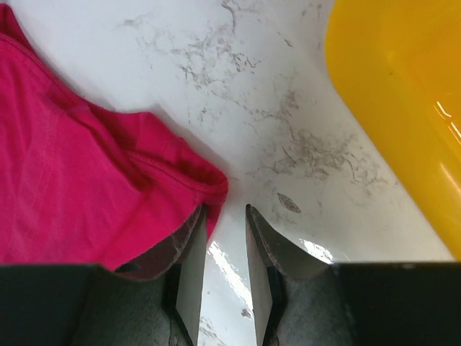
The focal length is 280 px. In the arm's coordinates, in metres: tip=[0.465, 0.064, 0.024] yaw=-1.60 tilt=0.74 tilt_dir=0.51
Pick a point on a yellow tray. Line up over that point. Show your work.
Yellow tray: at (392, 50)
Where the gripper would land: (233, 206)
Error right in the image ≈ 0.069 m
Error up in the image ≈ 0.075 m
Image right, in the arm's axes = (cos(yaw), sin(yaw)) = (cos(-1.60), sin(-1.60)) = (-0.029, -1.000)
Image up, in the arm's axes = (-sin(yaw), cos(yaw)) = (1.000, -0.029)
Move = error right · image right + error up · image up = 0.069 · (-0.029, -1.000) + 0.075 · (1.000, -0.029) = (0.073, -0.071) m
Goal = tip + move = (0.465, 0.064) + (0.073, -0.071) = (0.538, -0.007) m
Distance to move = √(0.073² + (-0.071)²) = 0.102 m
Lined up already (within 0.02 m)? 0.102 ≥ 0.02, so no
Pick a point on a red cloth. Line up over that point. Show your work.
Red cloth: at (99, 183)
Where the gripper would land: (233, 206)
Error right in the image ≈ -0.086 m
Error up in the image ≈ 0.007 m
Image right, in the arm's axes = (cos(yaw), sin(yaw)) = (cos(-1.60), sin(-1.60)) = (-0.029, -1.000)
Image up, in the arm's axes = (-sin(yaw), cos(yaw)) = (1.000, -0.029)
Move = error right · image right + error up · image up = -0.086 · (-0.029, -1.000) + 0.007 · (1.000, -0.029) = (0.009, 0.086) m
Goal = tip + move = (0.465, 0.064) + (0.009, 0.086) = (0.474, 0.150) m
Distance to move = √(0.009² + 0.086²) = 0.086 m
Lined up already (within 0.02 m)? 0.086 ≥ 0.02, so no
